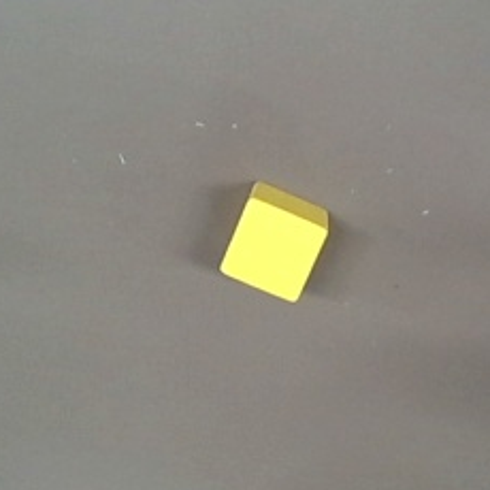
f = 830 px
Prompt: width of the yellow block, in mm?
Response: 49

